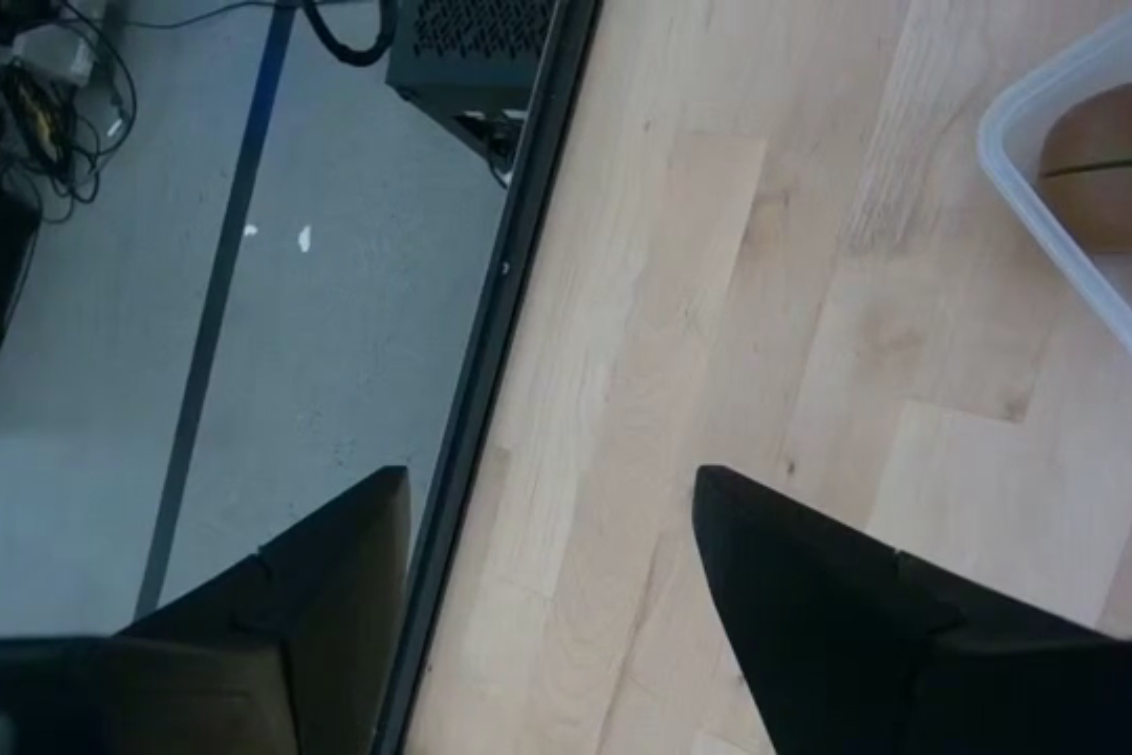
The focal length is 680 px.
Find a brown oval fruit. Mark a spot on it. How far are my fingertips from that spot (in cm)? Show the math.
Where the fingertips would meet: at (558, 502), depth: about 11.0 cm
Brown oval fruit: at (1099, 189), depth: about 26.2 cm
Forward = object depth - fingertip depth = 26.2 - 11.0 = 15.2 cm
Right of the fingertips: about 22.6 cm
Down from the fingertips: about -9.5 cm
Distance = sqrt(forward^2 + right^2 + down^2) = sqrt(15.2^2 + 22.6^2 + (-9.5)^2) = 28.8 cm
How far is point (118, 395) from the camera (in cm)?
176.8
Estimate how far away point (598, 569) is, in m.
0.379
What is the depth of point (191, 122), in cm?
167.5
